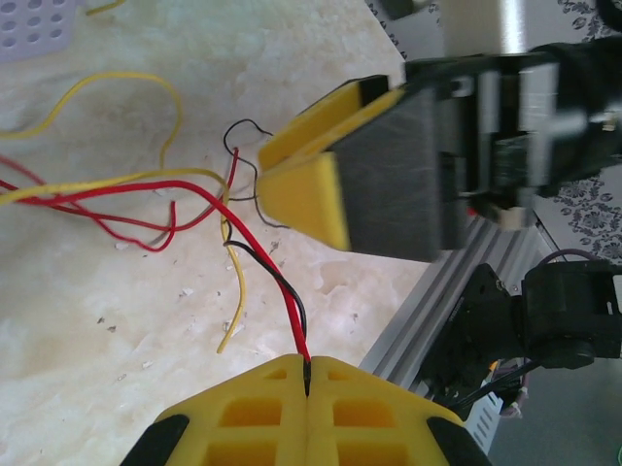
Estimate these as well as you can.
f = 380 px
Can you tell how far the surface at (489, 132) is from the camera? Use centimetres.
12.3 cm
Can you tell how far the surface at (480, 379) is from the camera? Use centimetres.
41.0 cm
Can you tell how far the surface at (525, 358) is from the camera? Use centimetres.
39.3 cm
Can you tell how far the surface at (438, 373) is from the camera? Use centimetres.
37.9 cm
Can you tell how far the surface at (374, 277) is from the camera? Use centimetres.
38.2 cm
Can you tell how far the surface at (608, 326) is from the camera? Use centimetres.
29.8 cm
